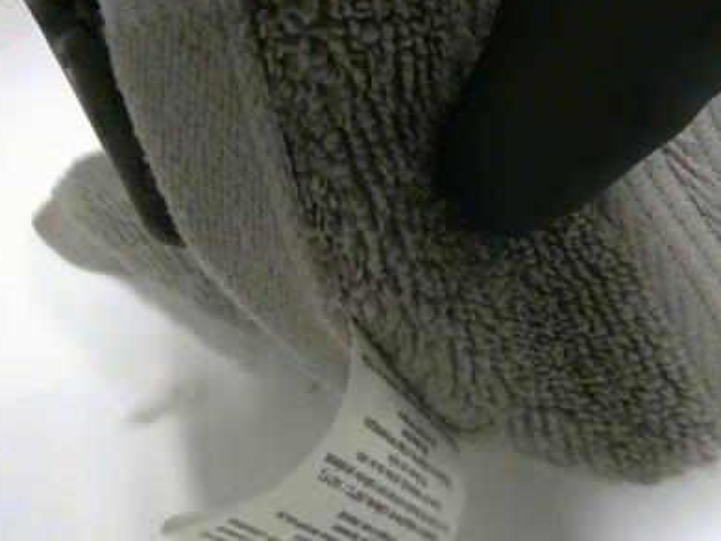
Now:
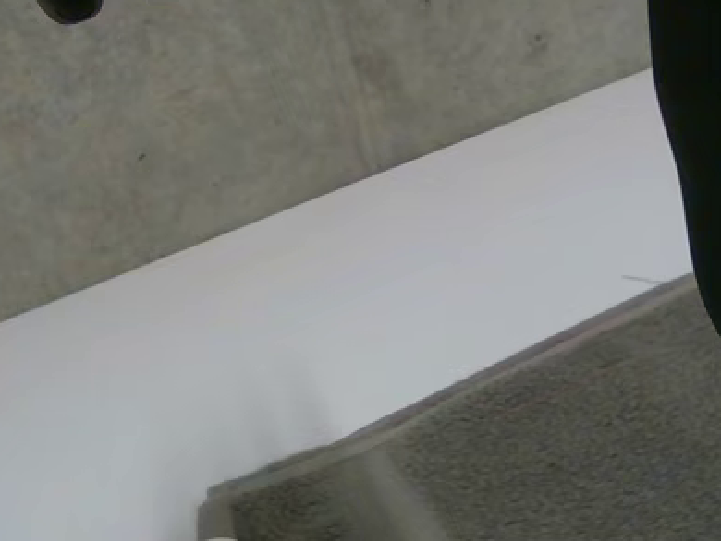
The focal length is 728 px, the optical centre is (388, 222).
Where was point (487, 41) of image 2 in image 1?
out of view
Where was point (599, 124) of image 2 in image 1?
out of view
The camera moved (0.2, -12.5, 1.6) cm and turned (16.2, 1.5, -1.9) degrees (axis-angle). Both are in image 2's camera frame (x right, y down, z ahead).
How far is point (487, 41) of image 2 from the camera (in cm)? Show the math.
In image 1: out of view, so can't triangulate
Depth ≈ 75.3 cm
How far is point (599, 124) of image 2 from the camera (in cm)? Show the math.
In image 1: out of view, so can't triangulate
Depth ≈ 74.5 cm
